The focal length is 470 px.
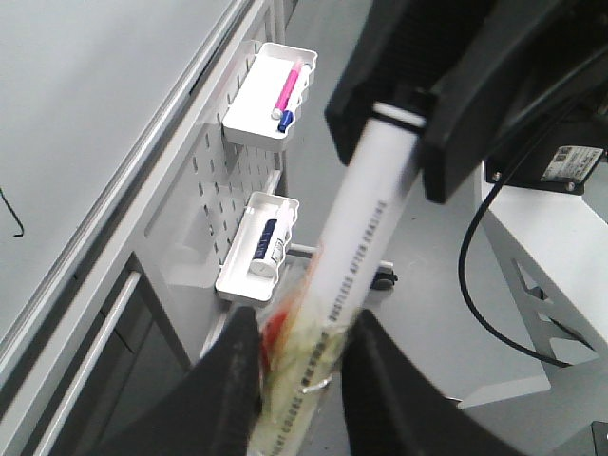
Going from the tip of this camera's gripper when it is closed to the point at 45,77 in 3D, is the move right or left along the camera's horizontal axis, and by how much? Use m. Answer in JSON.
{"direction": "left", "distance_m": 0.150}

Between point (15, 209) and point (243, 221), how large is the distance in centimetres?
51.6

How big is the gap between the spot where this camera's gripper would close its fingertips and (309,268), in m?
0.024

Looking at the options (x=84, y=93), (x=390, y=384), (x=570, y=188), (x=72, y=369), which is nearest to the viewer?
(x=390, y=384)

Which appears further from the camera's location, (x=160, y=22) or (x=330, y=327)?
(x=160, y=22)

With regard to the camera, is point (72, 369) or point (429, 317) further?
point (429, 317)

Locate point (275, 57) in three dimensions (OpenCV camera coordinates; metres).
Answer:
(-0.046, -0.234, 0.725)

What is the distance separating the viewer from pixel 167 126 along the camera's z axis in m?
0.443

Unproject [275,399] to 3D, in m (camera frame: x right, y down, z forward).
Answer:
(-0.006, 0.042, 0.105)

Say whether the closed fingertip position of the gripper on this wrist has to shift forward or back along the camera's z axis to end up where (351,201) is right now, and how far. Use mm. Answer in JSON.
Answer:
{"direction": "back", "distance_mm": 21}

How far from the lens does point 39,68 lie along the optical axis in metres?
0.268

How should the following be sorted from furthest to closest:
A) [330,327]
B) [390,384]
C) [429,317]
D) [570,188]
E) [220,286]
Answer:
[429,317] → [220,286] → [570,188] → [330,327] → [390,384]

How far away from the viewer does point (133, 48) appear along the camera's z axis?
0.360m

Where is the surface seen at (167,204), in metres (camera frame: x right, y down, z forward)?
(-0.139, -0.005, 0.477)

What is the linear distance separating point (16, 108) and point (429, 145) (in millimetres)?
251

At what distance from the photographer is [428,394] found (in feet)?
0.256

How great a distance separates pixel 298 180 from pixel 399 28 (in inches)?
60.75

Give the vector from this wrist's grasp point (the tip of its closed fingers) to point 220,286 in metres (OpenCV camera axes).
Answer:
(-0.125, 0.082, 0.584)

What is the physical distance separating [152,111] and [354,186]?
352mm

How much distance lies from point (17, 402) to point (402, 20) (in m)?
0.336

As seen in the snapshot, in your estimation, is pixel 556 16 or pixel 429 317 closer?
pixel 556 16

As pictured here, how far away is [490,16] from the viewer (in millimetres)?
94

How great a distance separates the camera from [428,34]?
0.099m

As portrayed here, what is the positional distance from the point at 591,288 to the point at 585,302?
16mm

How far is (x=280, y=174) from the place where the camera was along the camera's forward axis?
0.968 metres

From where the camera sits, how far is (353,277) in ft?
0.325

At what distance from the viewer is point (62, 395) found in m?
0.365
